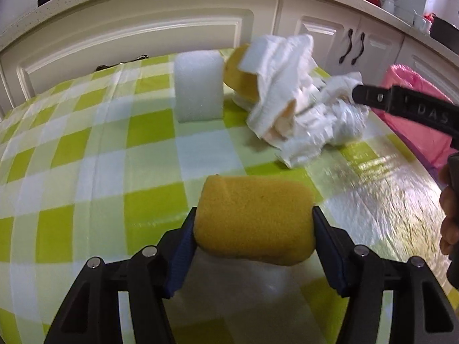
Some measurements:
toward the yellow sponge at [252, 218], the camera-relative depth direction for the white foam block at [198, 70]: closer
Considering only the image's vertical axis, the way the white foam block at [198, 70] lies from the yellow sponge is up.
